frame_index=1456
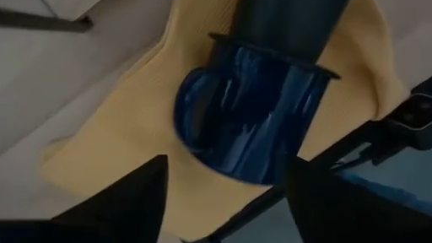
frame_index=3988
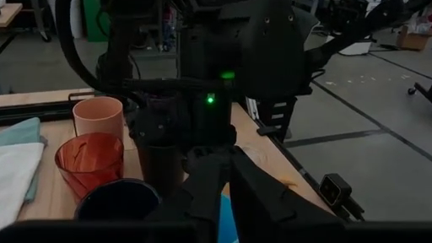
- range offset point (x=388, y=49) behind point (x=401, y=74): 0.978 m
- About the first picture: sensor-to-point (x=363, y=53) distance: 0.251 m
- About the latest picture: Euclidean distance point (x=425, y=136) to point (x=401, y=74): 1.688 m
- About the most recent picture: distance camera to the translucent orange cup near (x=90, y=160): 0.413 m
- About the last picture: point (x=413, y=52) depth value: 4.786 m
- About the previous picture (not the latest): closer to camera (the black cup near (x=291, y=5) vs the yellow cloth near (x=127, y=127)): The black cup
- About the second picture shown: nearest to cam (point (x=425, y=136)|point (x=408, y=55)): Point (x=425, y=136)
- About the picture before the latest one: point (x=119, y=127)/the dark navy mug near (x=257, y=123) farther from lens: Point (x=119, y=127)
